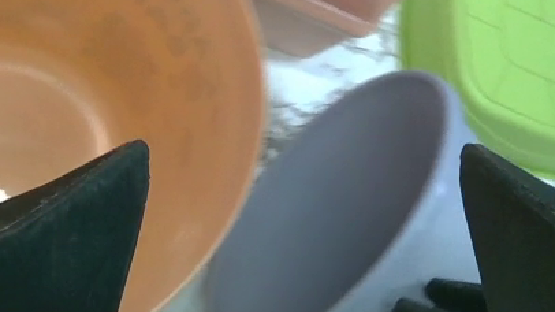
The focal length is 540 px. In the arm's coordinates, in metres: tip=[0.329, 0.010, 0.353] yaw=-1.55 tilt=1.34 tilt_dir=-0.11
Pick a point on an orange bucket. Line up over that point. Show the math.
Orange bucket: pixel (69, 19)
Spot straight below the gripper: (112, 259)
Gap right in the image ~ -0.060 m
Gap up in the image ~ 0.154 m
Image right, in the arm's axes = (cos(yaw), sin(yaw)) = (cos(-1.55), sin(-1.55)) = (0.021, -1.000)
Image up, in the arm's axes = (-sin(yaw), cos(yaw)) = (1.000, 0.021)
Move = gap right * image right + gap up * image up = -0.060 * (0.021, -1.000) + 0.154 * (1.000, 0.021) = (0.153, 0.063) m
New position = tip + move = (0.329, 0.010) + (0.153, 0.063) = (0.482, 0.073) m
Length of the move = sqrt(0.153**2 + 0.063**2) = 0.165 m
Already lined up (within 0.02 m)? 0.165 >= 0.02, so no
